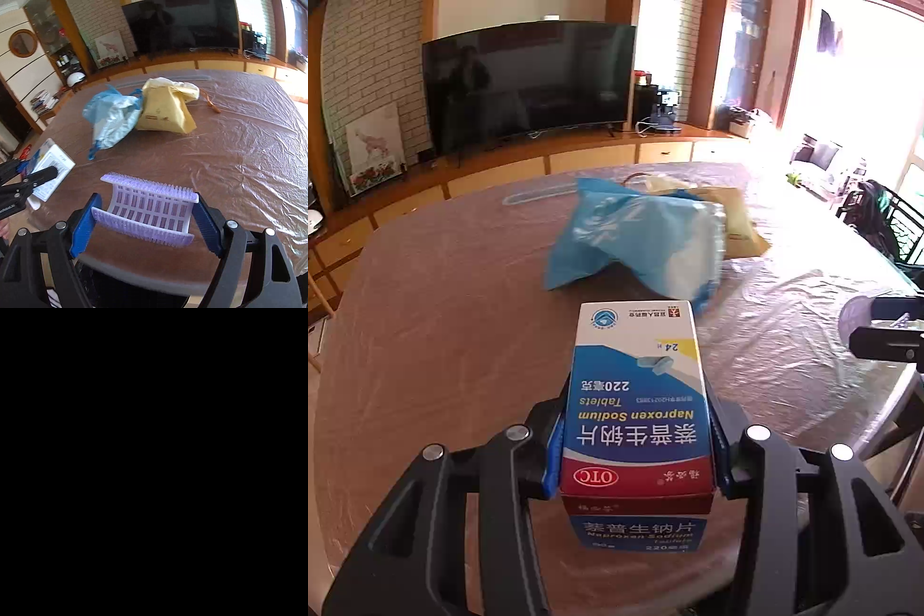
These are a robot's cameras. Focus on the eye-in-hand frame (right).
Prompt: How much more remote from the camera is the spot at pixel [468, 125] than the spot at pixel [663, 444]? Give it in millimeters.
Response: 1124 millimetres

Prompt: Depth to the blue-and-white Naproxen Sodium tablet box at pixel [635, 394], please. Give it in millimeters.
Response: 87 millimetres

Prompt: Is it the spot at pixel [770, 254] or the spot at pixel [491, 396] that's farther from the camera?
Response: the spot at pixel [770, 254]

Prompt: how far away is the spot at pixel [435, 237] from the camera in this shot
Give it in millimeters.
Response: 269 millimetres

